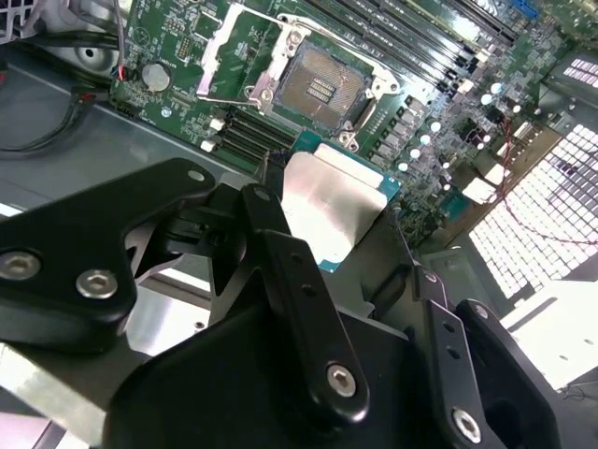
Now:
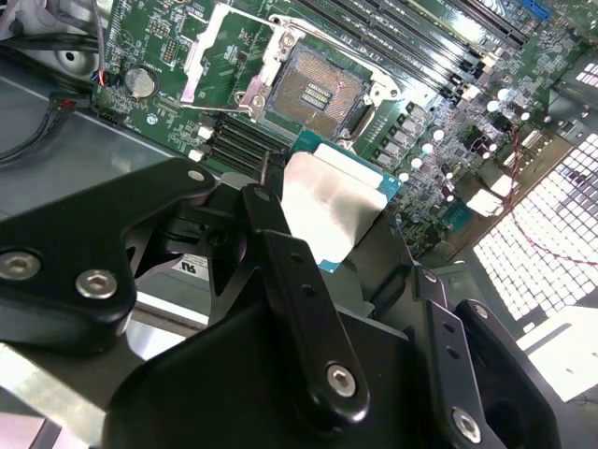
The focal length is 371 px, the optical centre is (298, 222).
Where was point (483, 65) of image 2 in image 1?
[477, 60]
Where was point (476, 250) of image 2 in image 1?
[471, 235]
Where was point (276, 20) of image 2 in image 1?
[284, 18]
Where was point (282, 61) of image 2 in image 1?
[289, 57]
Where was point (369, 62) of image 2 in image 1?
[371, 57]
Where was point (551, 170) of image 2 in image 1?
[541, 159]
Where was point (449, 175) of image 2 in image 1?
[446, 165]
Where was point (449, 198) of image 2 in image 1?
[446, 187]
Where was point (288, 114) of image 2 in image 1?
[294, 107]
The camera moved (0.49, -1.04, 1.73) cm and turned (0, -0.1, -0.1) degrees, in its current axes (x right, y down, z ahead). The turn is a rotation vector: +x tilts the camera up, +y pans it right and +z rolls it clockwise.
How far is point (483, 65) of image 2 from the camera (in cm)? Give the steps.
Same point in image 1: (477, 60)
Lens distortion: small
With the camera's turn undone = (477, 60) rotated by (0, 0.1, 0.1) degrees = (478, 60)
Disparity in x = 478 - 483 = -5 px, too small to triangulate
Depth by eye ≈ 24.4 cm
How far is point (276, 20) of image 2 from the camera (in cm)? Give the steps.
Same point in image 1: (284, 18)
Lens distortion: small
With the camera's turn undone = (284, 18) rotated by (0, 0.1, 0.1) degrees = (285, 18)
Disparity in x = 285 - 276 = 9 px, too small to triangulate
Depth by eye ≈ 23.8 cm
